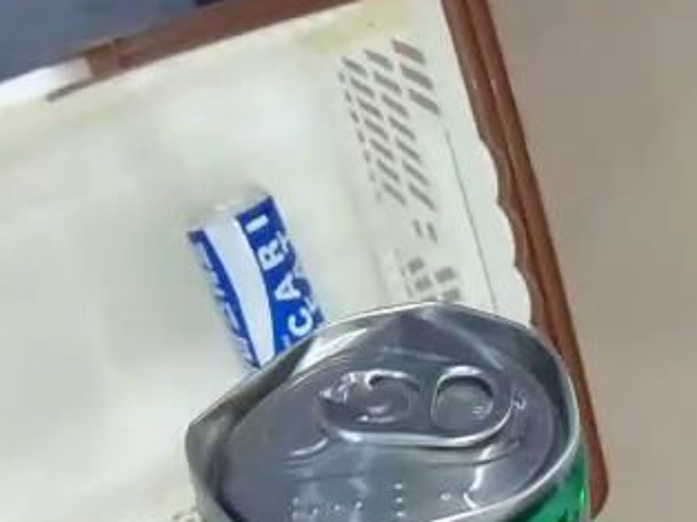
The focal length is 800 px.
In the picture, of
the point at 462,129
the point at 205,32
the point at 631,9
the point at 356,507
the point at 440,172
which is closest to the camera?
the point at 356,507

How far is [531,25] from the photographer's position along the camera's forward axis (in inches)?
21.37

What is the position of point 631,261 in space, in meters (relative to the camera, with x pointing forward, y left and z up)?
(0.590, -0.218, 0.002)

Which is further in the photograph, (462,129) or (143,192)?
(143,192)

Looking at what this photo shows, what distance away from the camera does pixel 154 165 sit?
44.8 centimetres

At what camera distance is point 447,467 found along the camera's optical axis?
9.5cm

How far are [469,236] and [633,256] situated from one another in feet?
0.936

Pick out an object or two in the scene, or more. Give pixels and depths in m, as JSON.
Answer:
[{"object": "blue-and-white can", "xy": [254, 276], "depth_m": 0.437}]

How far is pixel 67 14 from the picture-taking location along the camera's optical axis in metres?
1.159

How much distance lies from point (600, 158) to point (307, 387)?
0.510 meters

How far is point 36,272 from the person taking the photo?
1.430ft

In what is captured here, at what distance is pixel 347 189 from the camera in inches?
19.00

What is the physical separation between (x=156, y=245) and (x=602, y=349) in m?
0.343

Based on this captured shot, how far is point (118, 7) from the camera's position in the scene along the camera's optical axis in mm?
1182

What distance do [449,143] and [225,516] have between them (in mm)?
255

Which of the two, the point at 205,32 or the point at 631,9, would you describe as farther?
the point at 631,9

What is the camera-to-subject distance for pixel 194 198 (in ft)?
1.504

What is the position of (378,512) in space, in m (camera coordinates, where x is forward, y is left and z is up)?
(0.092, -0.003, -0.030)
